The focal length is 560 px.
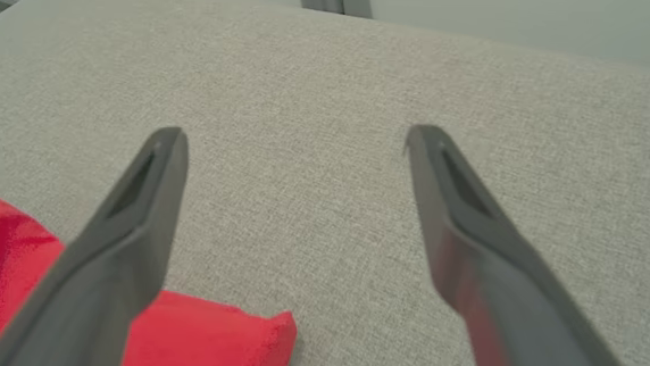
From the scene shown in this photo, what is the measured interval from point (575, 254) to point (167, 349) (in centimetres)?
18.4

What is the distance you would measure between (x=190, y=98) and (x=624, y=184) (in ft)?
0.880

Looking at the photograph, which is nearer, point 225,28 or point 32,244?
point 32,244

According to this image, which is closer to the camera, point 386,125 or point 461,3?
point 386,125

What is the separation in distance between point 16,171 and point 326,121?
219 millimetres

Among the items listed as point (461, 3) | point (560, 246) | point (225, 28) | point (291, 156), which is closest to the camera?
point (560, 246)

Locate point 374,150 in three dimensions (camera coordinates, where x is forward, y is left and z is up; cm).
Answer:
(33.0, -2.8, 1.9)

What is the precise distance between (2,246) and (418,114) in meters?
0.245

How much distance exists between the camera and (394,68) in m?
0.384

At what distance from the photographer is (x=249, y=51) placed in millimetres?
421

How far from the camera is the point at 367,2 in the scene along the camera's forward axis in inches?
30.06

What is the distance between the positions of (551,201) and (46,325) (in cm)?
26.6

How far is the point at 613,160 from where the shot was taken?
303mm

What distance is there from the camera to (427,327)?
259 mm

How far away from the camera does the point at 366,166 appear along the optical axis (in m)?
0.322

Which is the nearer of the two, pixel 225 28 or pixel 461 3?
pixel 225 28

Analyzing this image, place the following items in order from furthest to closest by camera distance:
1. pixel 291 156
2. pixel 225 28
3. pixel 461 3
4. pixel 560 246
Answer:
pixel 461 3
pixel 225 28
pixel 291 156
pixel 560 246

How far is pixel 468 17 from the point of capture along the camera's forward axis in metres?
0.703

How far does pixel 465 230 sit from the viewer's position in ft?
0.280

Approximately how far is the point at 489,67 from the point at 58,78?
33.8 centimetres

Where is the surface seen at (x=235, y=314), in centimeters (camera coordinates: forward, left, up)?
(24.8, 3.9, -5.5)

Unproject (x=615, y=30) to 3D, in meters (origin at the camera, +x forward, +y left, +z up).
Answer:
(0.620, -0.316, 0.167)

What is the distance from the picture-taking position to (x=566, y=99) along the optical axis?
341 mm
